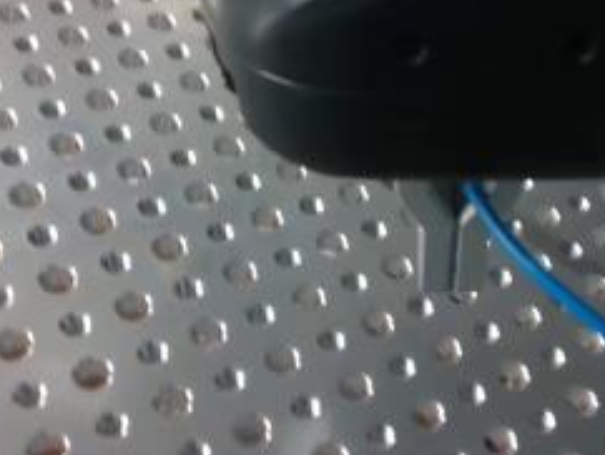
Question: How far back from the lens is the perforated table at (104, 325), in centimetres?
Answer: 19.7 cm

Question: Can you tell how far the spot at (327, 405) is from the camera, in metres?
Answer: 0.192 m

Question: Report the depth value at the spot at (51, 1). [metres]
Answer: 0.259 m

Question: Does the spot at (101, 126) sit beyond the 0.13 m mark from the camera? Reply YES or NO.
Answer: YES

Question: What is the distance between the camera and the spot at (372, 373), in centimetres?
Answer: 19.9 cm

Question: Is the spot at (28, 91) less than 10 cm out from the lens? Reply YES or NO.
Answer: NO

